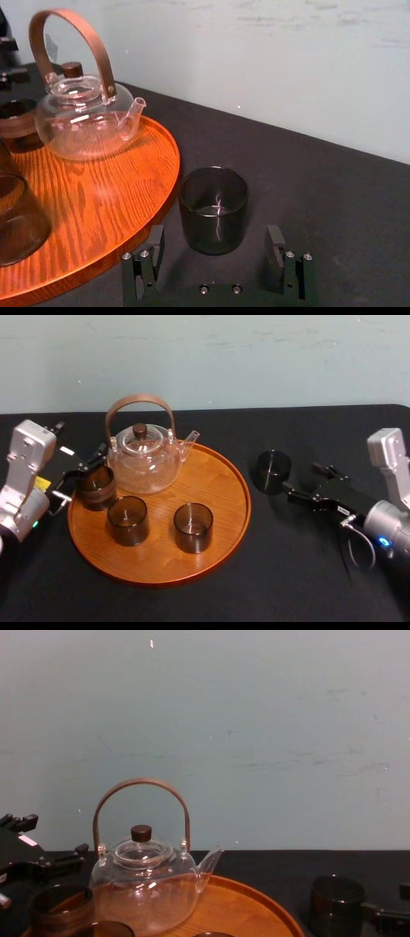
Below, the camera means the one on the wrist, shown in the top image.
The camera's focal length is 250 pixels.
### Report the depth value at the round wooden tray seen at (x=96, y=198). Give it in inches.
11.9 in

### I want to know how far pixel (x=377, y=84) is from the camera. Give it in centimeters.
32.7 cm

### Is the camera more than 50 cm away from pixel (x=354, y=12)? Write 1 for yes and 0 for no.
0

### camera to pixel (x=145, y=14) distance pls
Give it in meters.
0.485 m

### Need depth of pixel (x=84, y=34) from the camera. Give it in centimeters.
28.4 cm

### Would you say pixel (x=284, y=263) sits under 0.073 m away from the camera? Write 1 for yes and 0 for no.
0

